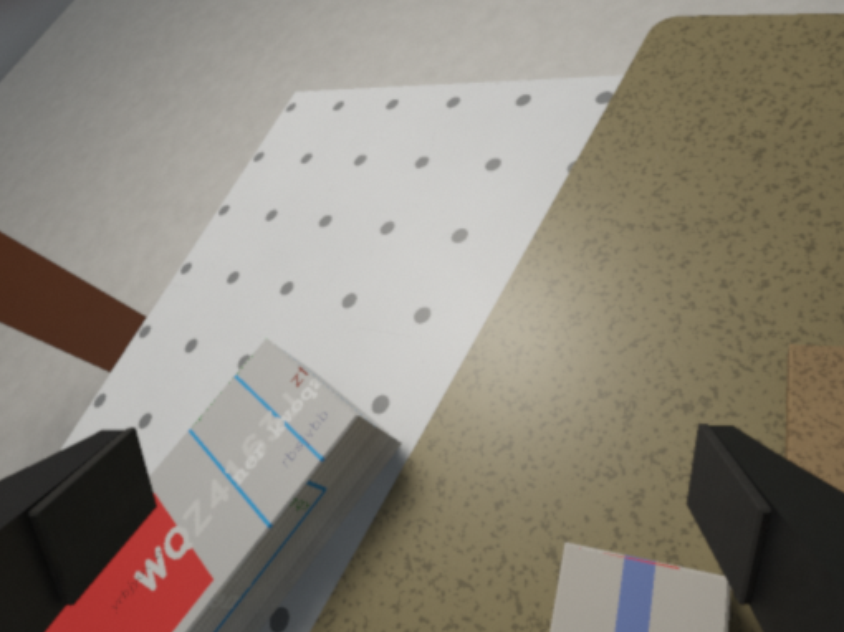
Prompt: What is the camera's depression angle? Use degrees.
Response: approx. 49°

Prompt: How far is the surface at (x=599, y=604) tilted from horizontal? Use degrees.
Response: approx. 0°

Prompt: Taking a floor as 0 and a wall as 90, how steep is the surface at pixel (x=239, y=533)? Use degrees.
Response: approx. 0°

